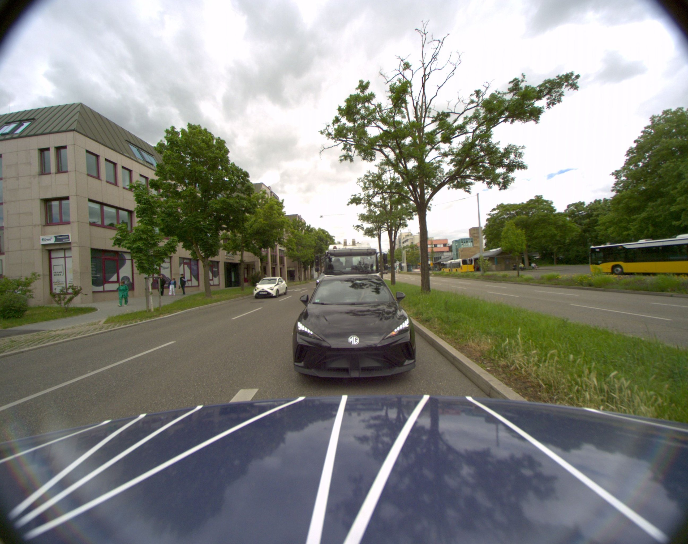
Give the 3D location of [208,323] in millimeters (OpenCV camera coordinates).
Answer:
(-5018, 1803, 8869)

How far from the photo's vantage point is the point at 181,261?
79.6 feet

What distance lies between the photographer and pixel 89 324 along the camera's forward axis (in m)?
10.2

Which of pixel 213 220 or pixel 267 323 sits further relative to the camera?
pixel 213 220

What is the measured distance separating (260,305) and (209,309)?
254 cm

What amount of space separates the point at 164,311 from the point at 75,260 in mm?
9262

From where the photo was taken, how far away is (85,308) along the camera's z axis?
14.1 metres

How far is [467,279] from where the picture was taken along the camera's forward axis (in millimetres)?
31992

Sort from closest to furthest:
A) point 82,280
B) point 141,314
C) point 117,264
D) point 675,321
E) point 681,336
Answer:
point 681,336, point 675,321, point 141,314, point 82,280, point 117,264

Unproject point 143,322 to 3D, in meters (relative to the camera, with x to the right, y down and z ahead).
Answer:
(-7.79, 1.86, 9.34)

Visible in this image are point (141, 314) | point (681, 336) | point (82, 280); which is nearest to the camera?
point (681, 336)

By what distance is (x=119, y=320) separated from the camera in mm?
9648

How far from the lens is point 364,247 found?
11792mm

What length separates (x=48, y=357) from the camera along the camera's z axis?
5.52m

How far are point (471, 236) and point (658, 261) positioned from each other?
5068cm

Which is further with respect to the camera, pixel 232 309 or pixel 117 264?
pixel 117 264

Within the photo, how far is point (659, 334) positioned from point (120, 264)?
27.4m

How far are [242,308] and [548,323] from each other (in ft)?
40.9

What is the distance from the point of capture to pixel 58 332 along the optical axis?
872 cm

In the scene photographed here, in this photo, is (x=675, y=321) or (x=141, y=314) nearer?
(x=675, y=321)

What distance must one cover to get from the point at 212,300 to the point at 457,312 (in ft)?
48.4

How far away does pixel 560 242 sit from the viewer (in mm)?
58375

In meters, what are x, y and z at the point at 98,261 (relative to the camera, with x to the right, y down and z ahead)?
(-17.09, -0.94, 16.75)
